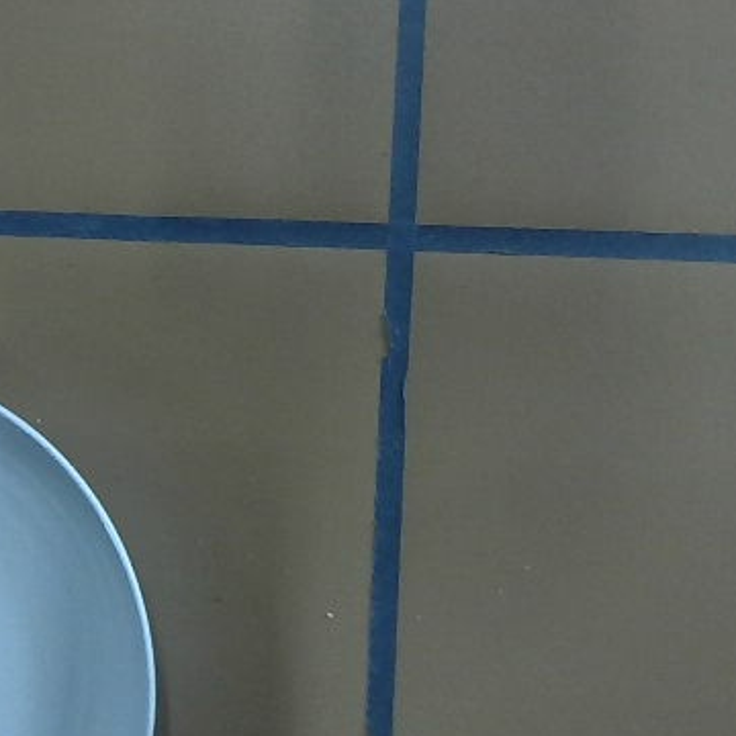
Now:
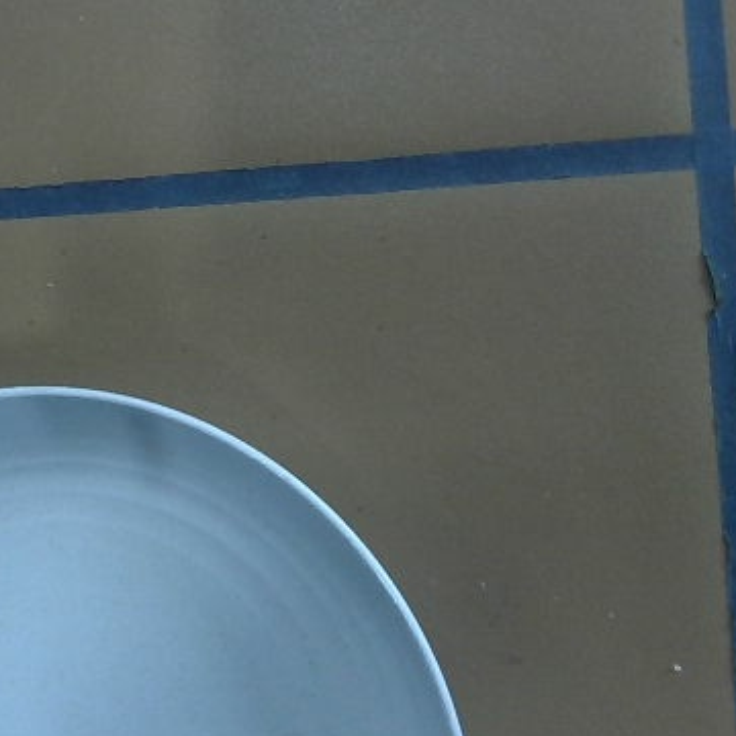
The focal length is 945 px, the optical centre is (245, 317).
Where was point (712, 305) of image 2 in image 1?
[386, 353]
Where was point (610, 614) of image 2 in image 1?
[287, 571]
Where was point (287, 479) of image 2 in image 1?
[53, 449]
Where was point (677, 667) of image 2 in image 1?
[330, 615]
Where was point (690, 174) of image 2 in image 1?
[381, 254]
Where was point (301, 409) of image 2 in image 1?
[83, 399]
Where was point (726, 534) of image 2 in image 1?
[376, 521]
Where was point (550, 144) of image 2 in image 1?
[286, 220]
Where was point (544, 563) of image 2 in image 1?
[245, 529]
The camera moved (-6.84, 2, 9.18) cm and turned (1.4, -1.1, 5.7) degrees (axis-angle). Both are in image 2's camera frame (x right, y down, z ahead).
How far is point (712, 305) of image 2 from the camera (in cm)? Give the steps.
In image 1: (386, 353)
Lens distortion: small
Corrected for the turn = (386, 353) rotated by (-1.4, 1.1, -5.7) degrees = (409, 361)
Shift in x = 409 - 712 = -303 px
Pixels from centre = 409 - 245 = 164 px
Depth = (focal length · move right - pixels from centre · move ahead) / shift = (945 · (-6.84) - 164 · 9.18) / (-303) = (-6463.8 - 1505.52) / (-303) = -7969.32 / (-303) = 26.3 cm
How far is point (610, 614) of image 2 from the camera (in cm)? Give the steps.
In image 1: (287, 571)
Lens distortion: small
Corrected for the turn = (287, 571) rotated by (-1.4, 1.1, -5.7) degrees = (332, 590)
Shift in x = 332 - 610 = -278 px
Pixels from centre = 332 - 245 = 87 px
Depth = (focal length · move right - pixels from centre · move ahead) / shift = (945 · (-6.84) - 87 · 9.18) / (-278) = (-6463.8 - 798.66) / (-278) = -7262.46 / (-278) = 26.1 cm
